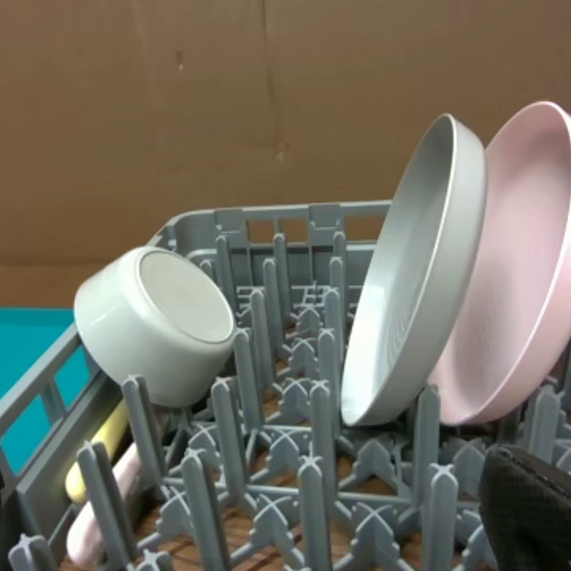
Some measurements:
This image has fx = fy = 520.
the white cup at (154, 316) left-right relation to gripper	Left.
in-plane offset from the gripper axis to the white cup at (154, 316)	Left 5.3 cm, down 7.8 cm.
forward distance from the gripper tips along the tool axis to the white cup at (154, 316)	20.5 cm.
